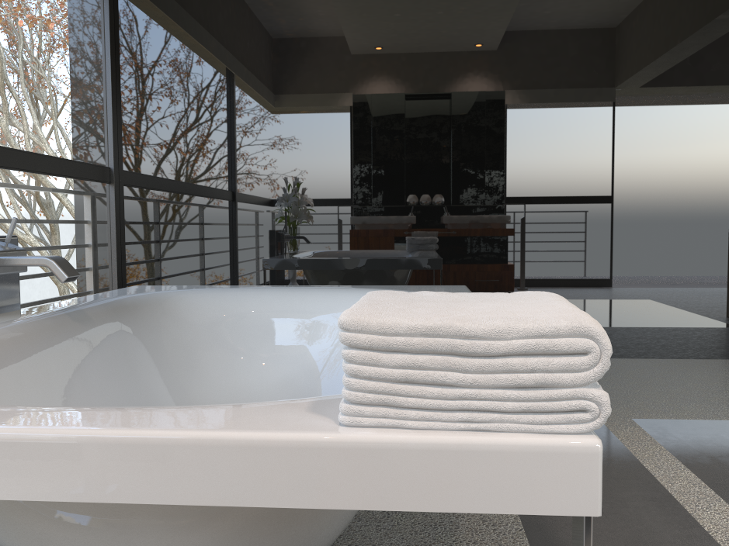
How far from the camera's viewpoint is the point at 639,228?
12.3 ft

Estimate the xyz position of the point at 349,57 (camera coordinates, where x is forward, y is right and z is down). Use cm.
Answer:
(380, -8, -120)

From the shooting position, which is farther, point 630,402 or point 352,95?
point 352,95

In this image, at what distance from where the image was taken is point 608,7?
369cm

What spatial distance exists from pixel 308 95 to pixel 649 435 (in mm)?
2481

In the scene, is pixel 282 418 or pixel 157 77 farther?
pixel 157 77

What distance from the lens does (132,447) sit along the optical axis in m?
0.77

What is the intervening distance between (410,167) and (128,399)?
224cm

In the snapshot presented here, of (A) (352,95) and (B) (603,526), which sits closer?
(B) (603,526)

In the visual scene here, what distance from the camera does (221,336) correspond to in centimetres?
250

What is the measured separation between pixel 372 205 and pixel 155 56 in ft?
4.89

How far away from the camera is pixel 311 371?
247cm

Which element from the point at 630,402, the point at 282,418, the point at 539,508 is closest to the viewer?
the point at 539,508

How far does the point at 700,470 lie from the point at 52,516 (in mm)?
1818

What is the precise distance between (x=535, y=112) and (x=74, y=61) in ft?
17.8

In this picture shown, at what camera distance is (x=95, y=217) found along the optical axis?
23.6 ft

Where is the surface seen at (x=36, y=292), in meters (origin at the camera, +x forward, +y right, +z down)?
(4.53, -2.18, 0.13)

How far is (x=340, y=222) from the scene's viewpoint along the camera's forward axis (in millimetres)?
3868

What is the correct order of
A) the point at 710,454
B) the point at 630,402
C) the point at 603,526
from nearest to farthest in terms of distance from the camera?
the point at 603,526 → the point at 710,454 → the point at 630,402

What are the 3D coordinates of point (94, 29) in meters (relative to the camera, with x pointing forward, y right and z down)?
(7.39, -2.92, -2.64)

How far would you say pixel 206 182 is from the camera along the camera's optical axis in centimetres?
391

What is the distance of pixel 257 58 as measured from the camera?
3.84 m

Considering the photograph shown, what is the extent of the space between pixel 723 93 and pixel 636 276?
1.06 m
